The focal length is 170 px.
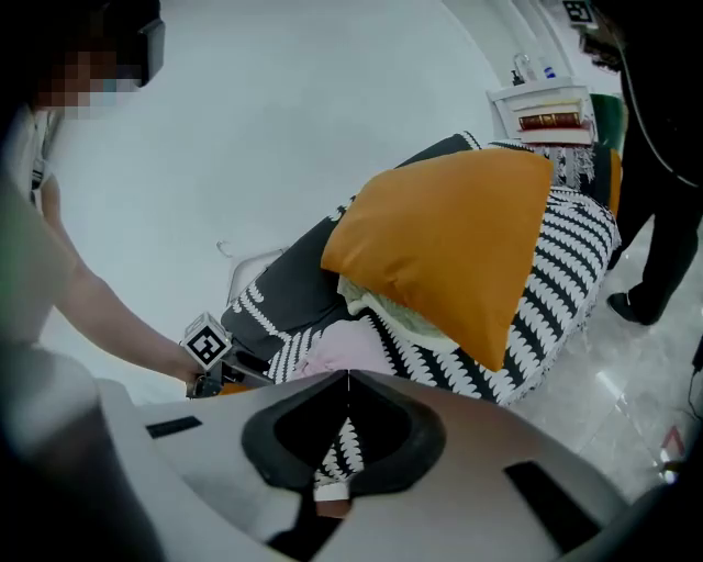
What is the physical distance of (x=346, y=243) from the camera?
1.287 feet

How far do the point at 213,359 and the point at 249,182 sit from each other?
61.6 cm

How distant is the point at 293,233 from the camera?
0.644m

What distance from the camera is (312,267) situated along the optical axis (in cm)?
64.5

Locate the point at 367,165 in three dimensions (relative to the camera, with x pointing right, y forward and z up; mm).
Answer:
(62, 580, 476)

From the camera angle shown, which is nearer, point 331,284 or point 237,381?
point 237,381

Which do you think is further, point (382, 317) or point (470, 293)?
point (382, 317)

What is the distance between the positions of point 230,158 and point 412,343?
86.1 centimetres

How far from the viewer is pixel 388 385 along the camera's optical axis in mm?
83

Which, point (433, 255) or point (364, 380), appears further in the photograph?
point (433, 255)

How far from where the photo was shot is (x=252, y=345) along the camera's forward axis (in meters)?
0.715

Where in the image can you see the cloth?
(345, 349)

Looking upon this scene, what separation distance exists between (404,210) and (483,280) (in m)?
0.167

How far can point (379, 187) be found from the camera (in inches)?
15.23

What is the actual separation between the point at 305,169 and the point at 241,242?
0.393m

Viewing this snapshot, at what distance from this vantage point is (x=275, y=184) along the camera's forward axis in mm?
547

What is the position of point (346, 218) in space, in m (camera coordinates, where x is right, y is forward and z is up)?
(-0.015, 0.442, 0.181)

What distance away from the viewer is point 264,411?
0.185 ft
